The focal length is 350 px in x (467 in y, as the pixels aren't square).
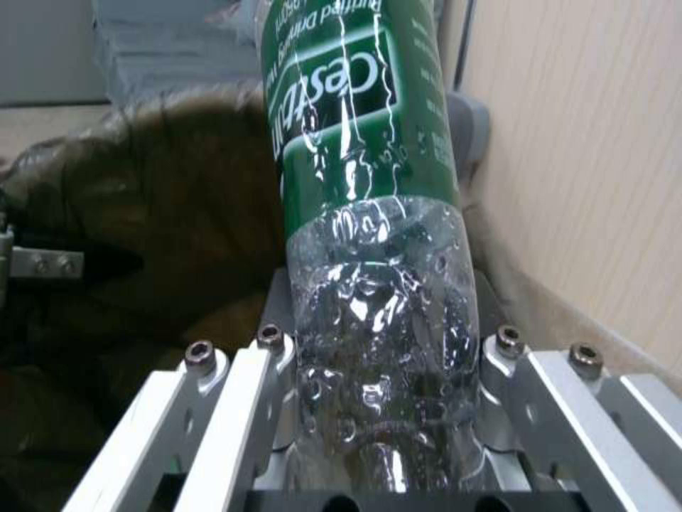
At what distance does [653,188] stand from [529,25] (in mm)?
355

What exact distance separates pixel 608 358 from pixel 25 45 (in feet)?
6.54

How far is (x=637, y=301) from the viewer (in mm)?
702

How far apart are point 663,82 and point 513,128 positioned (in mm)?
279

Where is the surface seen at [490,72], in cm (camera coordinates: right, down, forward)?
(36.8, -34.3, 86.9)

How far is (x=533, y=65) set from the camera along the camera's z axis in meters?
0.78

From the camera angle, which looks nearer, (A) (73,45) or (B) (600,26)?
(B) (600,26)

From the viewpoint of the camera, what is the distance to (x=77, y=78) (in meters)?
1.43

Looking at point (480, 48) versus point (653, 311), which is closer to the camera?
point (653, 311)

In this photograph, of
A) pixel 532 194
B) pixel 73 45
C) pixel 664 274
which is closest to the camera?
pixel 664 274

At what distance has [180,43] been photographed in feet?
3.15

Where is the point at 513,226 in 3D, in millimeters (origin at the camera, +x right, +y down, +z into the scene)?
(437, -54, 895)

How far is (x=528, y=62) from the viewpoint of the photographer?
0.79m

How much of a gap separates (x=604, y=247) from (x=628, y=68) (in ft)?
0.86

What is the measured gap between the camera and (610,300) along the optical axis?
0.74 metres

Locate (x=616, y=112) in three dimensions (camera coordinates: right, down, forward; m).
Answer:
(0.528, -0.207, 0.672)

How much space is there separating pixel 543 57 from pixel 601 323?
45.6 cm

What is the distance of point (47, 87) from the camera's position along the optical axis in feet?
4.56

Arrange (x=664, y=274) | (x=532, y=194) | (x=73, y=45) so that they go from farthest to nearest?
(x=73, y=45) → (x=532, y=194) → (x=664, y=274)

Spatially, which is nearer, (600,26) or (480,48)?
(600,26)

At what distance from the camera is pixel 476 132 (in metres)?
0.87

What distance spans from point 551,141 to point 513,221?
0.17 m

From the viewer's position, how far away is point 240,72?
827 mm
